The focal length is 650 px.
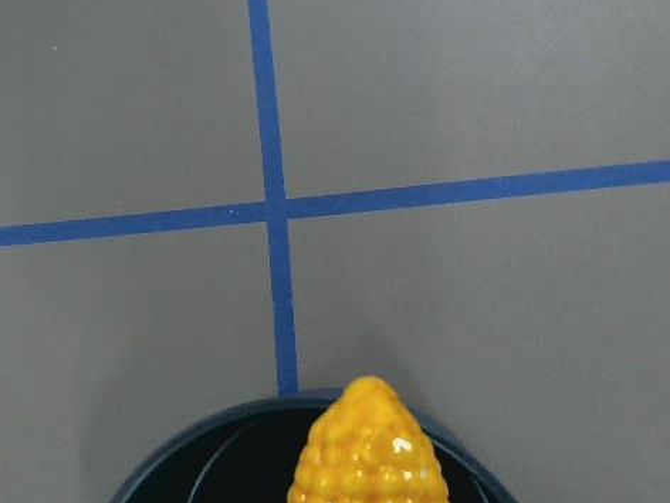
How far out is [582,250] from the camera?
0.305m

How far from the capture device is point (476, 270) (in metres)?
0.309

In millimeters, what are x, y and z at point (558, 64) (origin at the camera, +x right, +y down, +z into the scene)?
(105, -88, 314)

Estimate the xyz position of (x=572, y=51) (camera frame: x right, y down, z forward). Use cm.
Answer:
(11.1, -9.3, 31.3)

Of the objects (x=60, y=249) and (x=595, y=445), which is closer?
(x=595, y=445)

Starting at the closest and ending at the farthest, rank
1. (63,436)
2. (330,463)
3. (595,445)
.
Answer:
(330,463), (595,445), (63,436)

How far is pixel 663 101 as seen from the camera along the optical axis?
0.308 m

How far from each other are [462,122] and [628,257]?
0.098 metres

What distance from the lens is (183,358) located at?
1.043 feet

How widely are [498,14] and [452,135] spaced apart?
6.2 cm

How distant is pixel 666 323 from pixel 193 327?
21.9 cm

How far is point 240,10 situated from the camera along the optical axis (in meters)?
0.331

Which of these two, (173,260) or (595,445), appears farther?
(173,260)

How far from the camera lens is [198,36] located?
33.2 centimetres

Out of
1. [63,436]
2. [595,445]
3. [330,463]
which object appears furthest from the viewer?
[63,436]

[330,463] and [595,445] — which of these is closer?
[330,463]

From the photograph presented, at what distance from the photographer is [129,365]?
320 millimetres

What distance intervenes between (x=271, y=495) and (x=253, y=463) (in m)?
0.017

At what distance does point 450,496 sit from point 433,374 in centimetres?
5.5

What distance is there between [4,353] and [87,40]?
0.547 ft

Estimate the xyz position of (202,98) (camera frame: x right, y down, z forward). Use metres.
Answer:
(-0.067, -0.077, 0.329)

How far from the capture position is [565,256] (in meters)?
0.306

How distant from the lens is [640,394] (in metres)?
0.298
